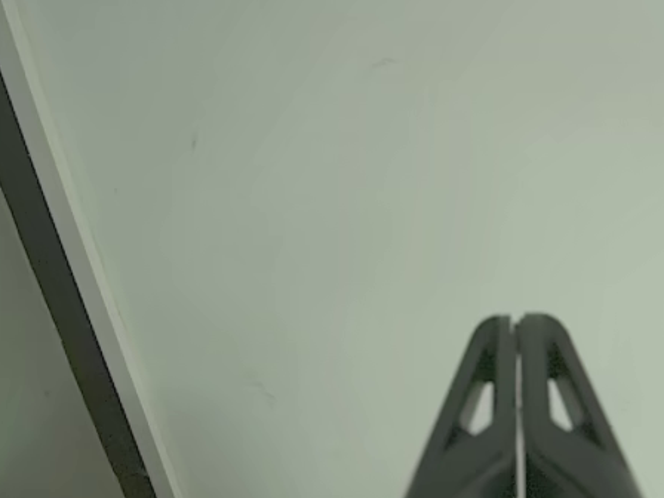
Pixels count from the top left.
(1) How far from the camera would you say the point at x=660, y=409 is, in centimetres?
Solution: 74.4 cm
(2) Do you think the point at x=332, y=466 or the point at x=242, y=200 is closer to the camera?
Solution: the point at x=242, y=200
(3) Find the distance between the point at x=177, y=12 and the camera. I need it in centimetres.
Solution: 65.3 cm
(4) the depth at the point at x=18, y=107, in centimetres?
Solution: 72.0 cm
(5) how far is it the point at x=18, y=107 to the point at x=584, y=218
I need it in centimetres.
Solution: 52.2 cm
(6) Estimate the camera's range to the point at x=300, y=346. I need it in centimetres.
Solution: 80.9 cm
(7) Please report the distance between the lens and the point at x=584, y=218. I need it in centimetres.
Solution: 65.5 cm
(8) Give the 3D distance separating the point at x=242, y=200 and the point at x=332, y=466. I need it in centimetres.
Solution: 36.0 cm
